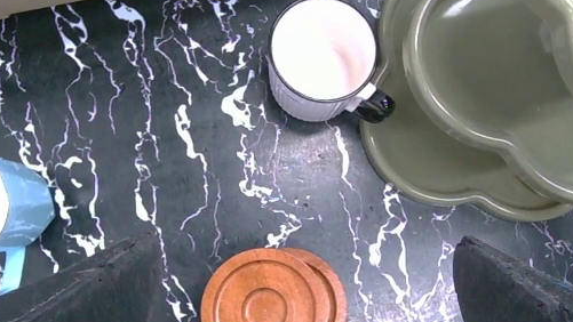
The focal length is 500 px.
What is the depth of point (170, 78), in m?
0.475
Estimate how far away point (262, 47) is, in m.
0.486
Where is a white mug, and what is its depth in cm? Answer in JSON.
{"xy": [323, 37], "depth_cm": 39.3}
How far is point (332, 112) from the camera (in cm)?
43.8
